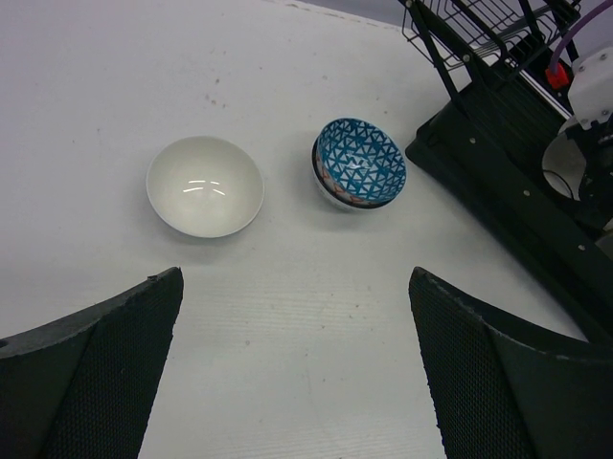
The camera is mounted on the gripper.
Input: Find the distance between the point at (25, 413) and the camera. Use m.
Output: 0.067 m
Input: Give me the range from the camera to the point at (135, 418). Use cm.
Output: 10.5 cm
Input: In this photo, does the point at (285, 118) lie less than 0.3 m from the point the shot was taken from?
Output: no
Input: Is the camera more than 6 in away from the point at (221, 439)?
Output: yes
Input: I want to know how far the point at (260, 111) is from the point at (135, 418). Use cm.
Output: 45.7 cm
